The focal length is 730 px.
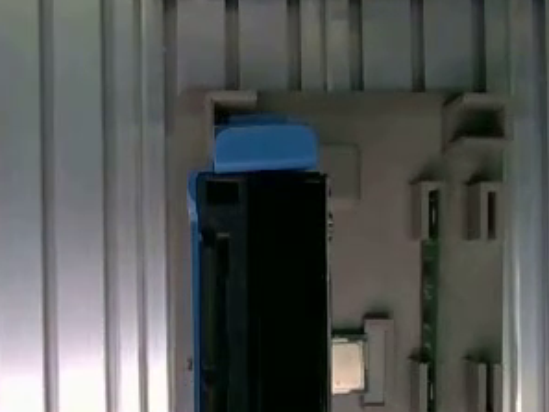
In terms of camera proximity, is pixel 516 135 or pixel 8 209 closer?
pixel 8 209

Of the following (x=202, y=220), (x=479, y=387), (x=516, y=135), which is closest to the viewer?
(x=202, y=220)

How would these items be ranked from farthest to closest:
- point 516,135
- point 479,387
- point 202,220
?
1. point 516,135
2. point 479,387
3. point 202,220

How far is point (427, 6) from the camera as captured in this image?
1.607 ft

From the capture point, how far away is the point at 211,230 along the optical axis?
0.127 metres

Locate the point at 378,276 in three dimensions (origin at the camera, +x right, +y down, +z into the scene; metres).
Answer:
(0.065, 0.045, 0.467)

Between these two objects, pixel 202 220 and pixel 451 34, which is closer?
pixel 202 220

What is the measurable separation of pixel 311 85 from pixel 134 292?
175 mm

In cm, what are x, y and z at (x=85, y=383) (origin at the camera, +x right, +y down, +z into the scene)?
(-12.2, 11.4, 45.6)

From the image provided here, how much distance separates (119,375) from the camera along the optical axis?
0.459 m

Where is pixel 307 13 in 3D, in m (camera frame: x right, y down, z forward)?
(0.020, -0.122, 0.483)

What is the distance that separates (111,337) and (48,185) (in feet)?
0.346

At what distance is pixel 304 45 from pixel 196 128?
8.8 centimetres

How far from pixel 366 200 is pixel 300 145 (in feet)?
1.132

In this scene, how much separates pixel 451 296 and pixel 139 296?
7.84 inches

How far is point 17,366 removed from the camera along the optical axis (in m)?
0.452

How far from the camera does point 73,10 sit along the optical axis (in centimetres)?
47.0

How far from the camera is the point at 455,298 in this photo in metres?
0.472

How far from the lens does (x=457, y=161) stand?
0.473m

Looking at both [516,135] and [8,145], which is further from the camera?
[516,135]

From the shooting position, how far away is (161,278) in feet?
1.522

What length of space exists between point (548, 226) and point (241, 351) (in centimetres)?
40.7

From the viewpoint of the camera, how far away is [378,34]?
486 millimetres
